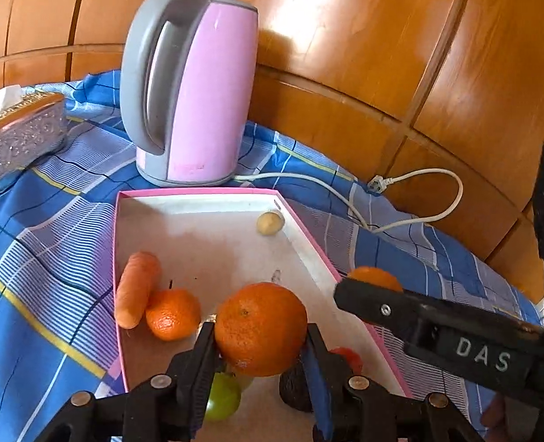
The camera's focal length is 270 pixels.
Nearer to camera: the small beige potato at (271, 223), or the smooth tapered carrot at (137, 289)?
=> the smooth tapered carrot
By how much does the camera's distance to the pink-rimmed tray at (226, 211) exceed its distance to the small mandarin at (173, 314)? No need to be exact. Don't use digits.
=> fifteen centimetres
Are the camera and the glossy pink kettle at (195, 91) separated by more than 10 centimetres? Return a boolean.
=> true
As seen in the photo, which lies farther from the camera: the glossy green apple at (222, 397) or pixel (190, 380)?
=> the glossy green apple at (222, 397)
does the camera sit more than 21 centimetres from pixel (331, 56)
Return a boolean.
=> true
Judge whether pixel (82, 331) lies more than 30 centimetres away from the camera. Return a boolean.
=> false
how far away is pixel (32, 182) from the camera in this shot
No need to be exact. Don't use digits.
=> twenty-six centimetres
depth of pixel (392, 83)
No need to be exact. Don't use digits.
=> forty-one centimetres
